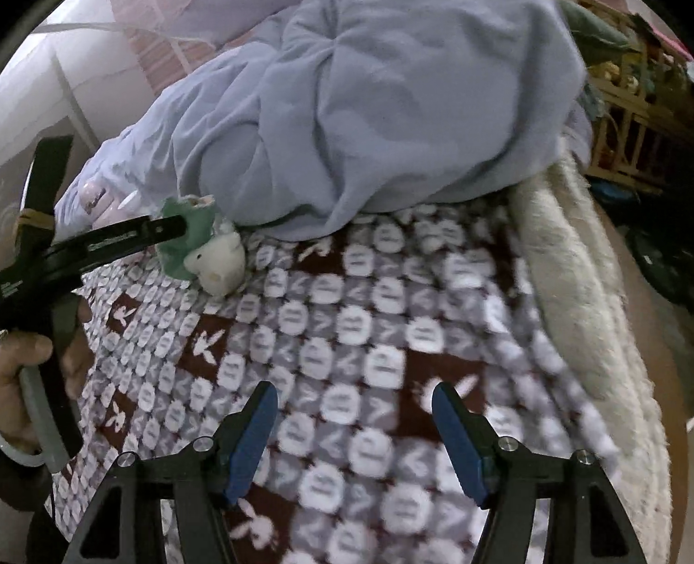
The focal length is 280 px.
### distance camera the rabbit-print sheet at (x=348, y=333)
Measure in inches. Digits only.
7.5

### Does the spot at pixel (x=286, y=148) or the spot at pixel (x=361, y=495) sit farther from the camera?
spot at pixel (x=286, y=148)

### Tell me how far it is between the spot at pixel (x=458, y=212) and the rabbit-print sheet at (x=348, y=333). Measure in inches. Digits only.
5.4

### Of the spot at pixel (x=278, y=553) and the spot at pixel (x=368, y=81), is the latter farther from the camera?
yes

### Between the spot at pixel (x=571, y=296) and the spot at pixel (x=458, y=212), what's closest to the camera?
spot at pixel (x=571, y=296)

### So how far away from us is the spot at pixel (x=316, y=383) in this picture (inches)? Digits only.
6.9

